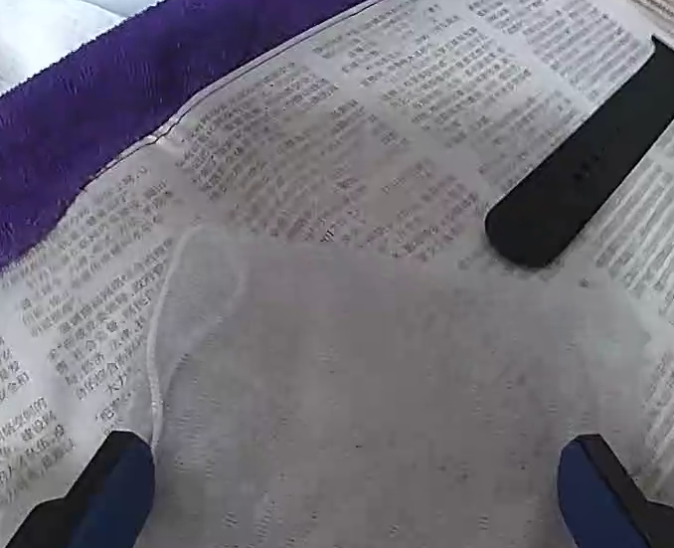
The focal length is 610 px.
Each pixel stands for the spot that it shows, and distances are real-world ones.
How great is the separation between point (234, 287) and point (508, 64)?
0.115 m

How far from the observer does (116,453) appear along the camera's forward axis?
101 millimetres

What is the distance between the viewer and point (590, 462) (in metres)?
0.097

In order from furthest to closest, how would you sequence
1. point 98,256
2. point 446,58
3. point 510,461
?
point 446,58
point 98,256
point 510,461

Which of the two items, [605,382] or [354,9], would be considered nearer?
[605,382]

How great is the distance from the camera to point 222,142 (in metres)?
0.160

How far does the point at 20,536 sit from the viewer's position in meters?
0.076

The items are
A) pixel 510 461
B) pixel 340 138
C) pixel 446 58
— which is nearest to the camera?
pixel 510 461

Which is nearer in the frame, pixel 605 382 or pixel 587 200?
pixel 605 382

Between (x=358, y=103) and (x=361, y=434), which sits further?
(x=358, y=103)

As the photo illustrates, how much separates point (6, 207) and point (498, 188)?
0.124 meters

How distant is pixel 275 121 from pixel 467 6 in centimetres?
8.7

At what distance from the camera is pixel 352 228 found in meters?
0.147

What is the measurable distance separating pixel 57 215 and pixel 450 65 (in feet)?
0.406

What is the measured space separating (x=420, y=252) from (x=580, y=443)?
0.061 meters

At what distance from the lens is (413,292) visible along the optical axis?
139mm

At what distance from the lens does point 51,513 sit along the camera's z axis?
0.083m

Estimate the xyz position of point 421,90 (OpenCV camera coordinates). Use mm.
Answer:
(25, -54, 174)

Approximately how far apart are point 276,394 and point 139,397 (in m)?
0.030

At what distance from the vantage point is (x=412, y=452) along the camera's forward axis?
120mm

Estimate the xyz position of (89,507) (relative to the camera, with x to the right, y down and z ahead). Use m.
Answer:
(-0.039, 0.036, 0.085)

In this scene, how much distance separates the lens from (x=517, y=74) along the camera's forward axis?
0.182 meters

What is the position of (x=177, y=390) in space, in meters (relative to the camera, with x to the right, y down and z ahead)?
(-0.034, 0.025, 0.125)
